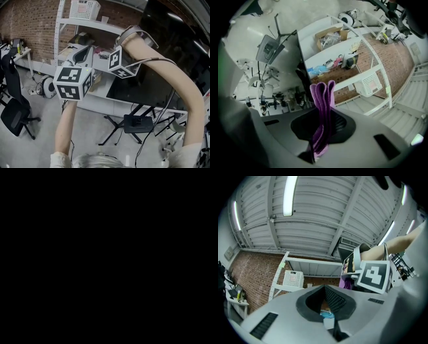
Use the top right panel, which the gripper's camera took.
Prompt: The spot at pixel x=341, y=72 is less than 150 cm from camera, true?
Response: yes

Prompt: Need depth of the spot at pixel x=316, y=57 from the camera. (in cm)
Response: 56.1 cm

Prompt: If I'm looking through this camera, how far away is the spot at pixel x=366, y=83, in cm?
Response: 44.4 cm

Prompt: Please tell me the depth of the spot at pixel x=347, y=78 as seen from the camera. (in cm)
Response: 106.0 cm

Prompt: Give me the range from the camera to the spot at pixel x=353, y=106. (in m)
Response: 0.727 m

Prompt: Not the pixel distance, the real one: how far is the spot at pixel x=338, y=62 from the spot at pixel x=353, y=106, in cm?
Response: 78.9 cm

